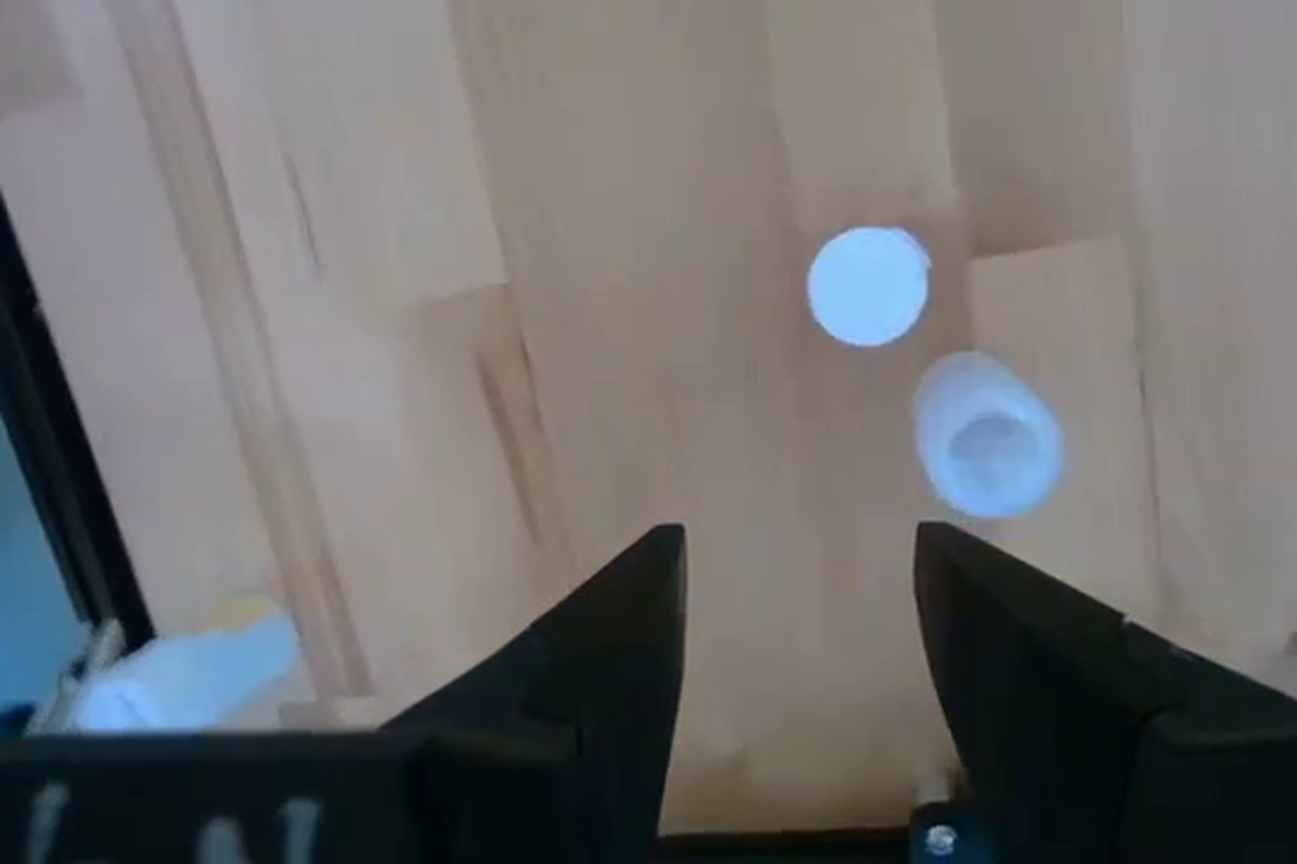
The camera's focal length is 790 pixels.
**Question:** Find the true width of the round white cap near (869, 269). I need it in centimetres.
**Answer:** 2.5 centimetres

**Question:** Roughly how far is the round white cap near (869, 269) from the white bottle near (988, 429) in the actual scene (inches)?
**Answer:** 1.7 inches

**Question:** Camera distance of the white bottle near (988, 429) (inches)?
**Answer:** 6.9 inches

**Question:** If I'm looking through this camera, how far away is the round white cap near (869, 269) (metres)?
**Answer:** 0.169 metres

